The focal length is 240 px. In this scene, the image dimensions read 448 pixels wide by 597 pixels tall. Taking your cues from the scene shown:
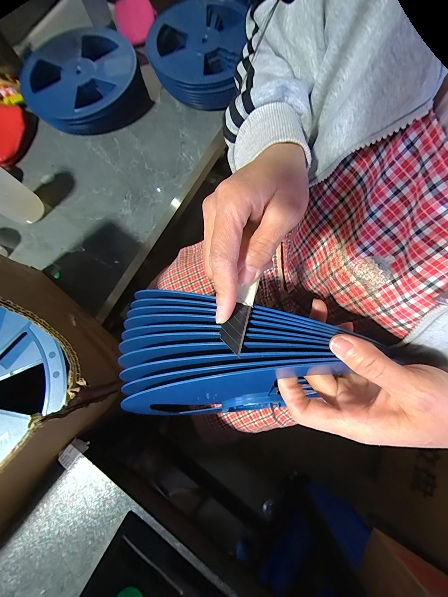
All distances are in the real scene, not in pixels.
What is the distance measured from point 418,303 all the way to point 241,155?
0.684 ft

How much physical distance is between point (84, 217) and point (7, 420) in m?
0.504

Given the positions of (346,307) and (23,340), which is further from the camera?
(23,340)

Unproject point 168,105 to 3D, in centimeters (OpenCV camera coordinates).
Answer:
(-17.6, -61.1, 75.6)

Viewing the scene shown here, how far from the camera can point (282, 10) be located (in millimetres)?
239

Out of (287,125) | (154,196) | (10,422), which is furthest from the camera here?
(154,196)

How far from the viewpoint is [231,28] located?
2.445 ft

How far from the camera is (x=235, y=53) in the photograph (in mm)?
711

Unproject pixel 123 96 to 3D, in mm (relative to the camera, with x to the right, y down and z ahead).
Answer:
(-288, -577, 684)

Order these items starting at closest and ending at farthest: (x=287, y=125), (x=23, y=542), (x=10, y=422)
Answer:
(x=287, y=125), (x=23, y=542), (x=10, y=422)

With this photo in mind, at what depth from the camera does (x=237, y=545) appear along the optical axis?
805mm

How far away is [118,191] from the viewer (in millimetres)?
668

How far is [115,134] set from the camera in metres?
0.717

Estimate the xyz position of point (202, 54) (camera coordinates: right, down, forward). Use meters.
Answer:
(-0.064, -0.723, 0.708)

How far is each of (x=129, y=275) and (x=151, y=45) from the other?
0.710m

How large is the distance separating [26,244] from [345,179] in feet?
2.503

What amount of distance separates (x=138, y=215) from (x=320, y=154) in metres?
0.541

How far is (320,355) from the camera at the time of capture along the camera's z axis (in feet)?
0.552

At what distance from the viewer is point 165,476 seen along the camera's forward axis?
2.891ft

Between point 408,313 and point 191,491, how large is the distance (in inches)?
40.37

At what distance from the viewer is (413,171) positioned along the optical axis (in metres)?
0.163

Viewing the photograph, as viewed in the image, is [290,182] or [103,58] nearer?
[290,182]

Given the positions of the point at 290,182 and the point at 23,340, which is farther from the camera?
the point at 23,340
